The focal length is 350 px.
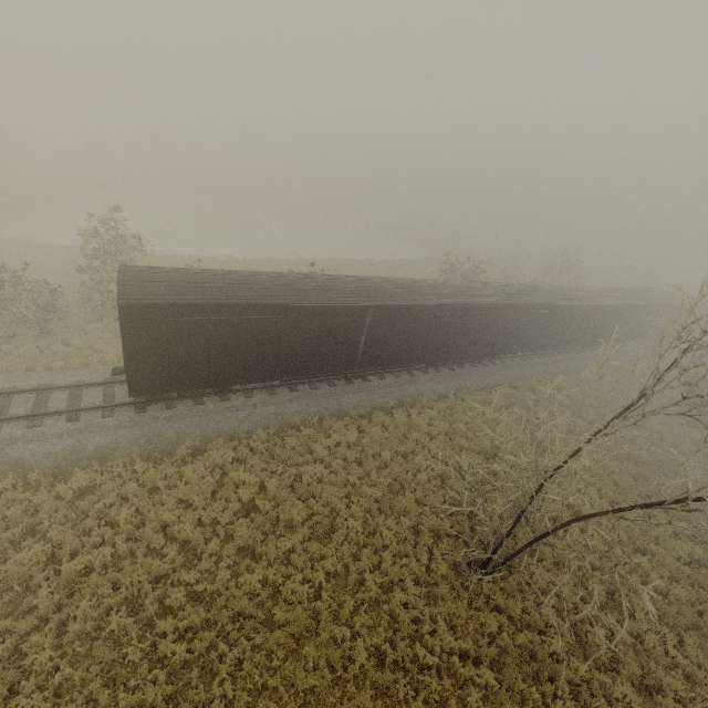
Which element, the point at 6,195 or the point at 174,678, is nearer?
the point at 174,678

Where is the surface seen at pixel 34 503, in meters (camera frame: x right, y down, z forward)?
(-9.38, 4.41, 10.41)

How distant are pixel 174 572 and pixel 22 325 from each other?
1557 centimetres

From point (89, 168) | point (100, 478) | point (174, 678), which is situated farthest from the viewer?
point (89, 168)

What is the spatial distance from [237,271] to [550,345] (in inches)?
851

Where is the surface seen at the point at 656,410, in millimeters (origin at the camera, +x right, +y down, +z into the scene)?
(5762, 1085, 6742)

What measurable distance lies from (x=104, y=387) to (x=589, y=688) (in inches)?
734

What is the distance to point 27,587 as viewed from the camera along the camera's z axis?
8.79 m

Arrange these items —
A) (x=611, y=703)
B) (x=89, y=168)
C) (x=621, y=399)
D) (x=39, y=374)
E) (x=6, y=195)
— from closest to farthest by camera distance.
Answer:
(x=611, y=703), (x=39, y=374), (x=621, y=399), (x=6, y=195), (x=89, y=168)

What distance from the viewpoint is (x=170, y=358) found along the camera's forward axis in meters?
12.6

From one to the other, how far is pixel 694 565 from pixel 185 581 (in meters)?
17.9

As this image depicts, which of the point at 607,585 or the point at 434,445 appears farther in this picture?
the point at 434,445

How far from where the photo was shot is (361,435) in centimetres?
1585

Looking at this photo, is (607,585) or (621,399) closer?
(607,585)

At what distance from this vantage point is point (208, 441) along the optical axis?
13.6 m
